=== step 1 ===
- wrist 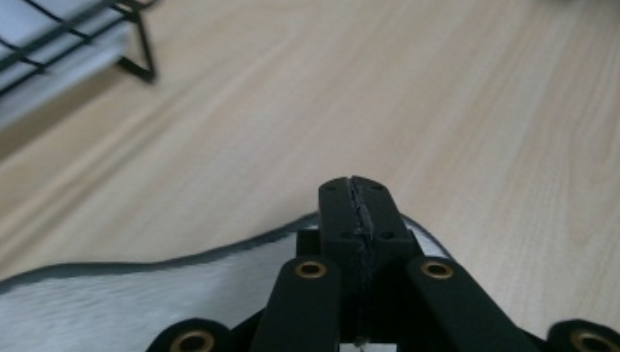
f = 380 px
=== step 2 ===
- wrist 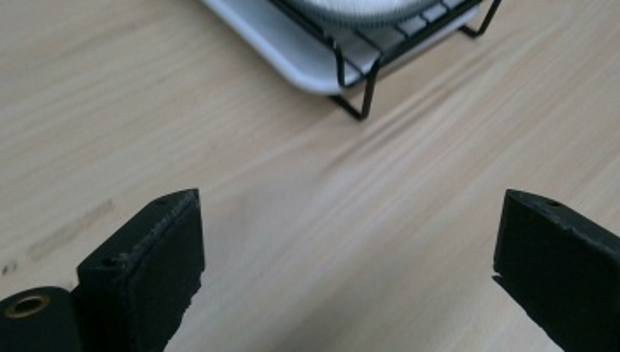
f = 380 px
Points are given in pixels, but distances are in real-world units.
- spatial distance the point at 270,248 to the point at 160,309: 9 cm
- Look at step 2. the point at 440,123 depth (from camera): 21 cm
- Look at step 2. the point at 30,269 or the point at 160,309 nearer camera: The point at 160,309
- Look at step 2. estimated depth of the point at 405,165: 19 cm
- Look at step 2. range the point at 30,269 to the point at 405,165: 18 cm
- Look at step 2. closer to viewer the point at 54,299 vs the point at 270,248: The point at 54,299
